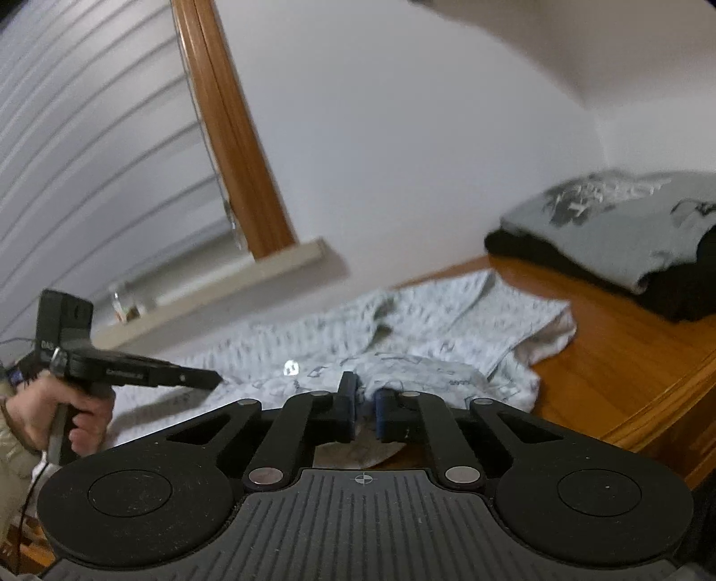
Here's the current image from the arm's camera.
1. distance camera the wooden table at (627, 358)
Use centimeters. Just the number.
16.4
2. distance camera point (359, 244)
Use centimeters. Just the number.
51.8
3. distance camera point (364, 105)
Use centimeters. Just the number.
46.5
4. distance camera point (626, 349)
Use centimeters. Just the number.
17.2
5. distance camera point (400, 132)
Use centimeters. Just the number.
47.7
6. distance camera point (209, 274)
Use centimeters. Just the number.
61.6
